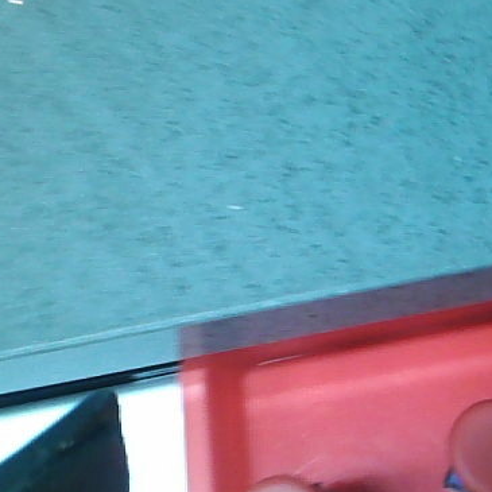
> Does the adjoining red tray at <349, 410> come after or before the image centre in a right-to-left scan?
Before.
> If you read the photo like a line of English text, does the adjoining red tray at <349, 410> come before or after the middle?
After.
